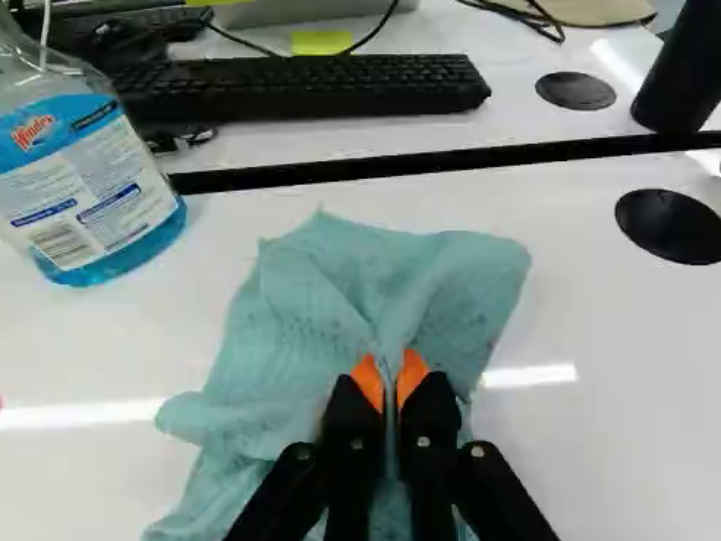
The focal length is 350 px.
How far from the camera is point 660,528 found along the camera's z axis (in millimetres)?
140

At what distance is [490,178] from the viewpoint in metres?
0.32

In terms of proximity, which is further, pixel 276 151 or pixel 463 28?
pixel 463 28

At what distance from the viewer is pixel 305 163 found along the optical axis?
347mm

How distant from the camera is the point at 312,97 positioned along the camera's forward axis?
37.8cm

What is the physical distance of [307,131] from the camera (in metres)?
0.38

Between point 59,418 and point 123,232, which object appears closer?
point 59,418

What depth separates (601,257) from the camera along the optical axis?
0.25 metres

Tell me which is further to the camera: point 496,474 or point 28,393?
point 28,393

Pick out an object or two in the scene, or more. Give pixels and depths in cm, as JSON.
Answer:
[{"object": "keyboard", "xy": [299, 90], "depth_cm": 37.7}, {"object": "green towel", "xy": [328, 299], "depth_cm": 21.8}]

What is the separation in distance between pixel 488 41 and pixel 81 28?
0.59 meters

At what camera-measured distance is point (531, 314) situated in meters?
0.22

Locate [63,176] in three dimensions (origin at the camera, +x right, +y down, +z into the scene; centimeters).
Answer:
(-17.5, -5.4, 22.3)

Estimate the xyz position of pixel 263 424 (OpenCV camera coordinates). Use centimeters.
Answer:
(-5.0, 7.9, 17.6)

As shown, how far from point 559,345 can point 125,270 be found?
0.31 meters

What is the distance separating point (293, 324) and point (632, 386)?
20.3cm

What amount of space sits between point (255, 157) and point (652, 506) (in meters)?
0.39

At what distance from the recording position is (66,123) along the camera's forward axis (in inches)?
8.43
